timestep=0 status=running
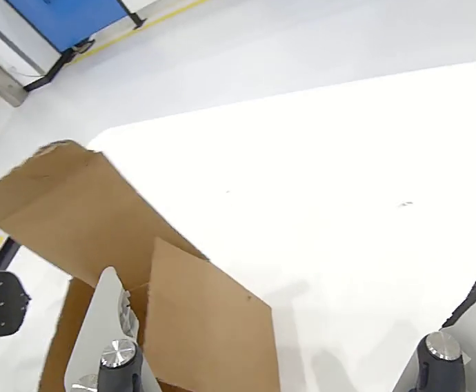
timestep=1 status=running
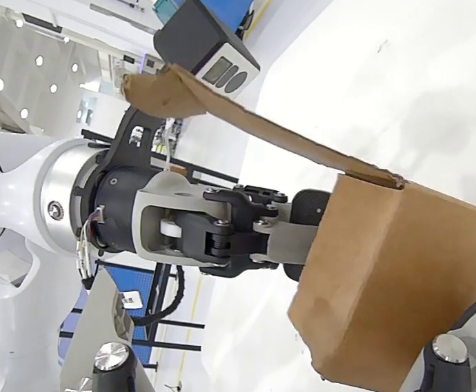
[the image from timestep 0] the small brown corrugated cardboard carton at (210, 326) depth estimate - 7.0 in
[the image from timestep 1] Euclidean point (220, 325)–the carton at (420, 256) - 21.5 in
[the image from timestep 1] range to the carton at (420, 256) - 4.3 in
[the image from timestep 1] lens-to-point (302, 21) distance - 104.2 in
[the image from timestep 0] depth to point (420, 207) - 8.8 in
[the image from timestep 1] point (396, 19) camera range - 12.7 in
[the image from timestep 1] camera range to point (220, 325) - 23.5 in
